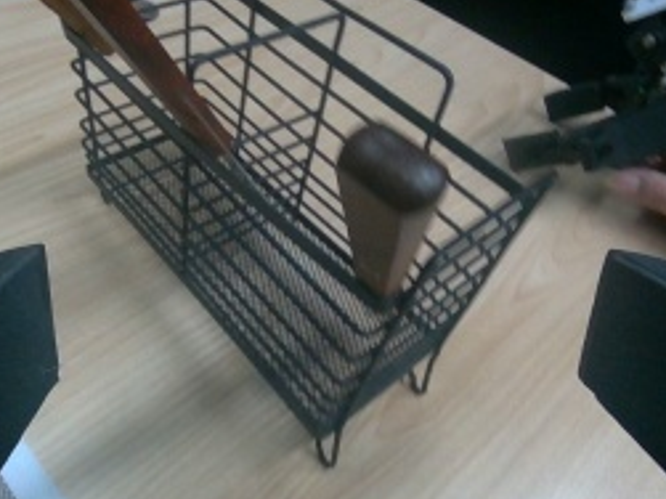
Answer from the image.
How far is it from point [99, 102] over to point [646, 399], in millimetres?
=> 399 millimeters
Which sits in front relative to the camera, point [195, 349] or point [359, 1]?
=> point [195, 349]
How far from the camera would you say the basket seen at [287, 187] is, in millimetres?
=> 372 millimeters
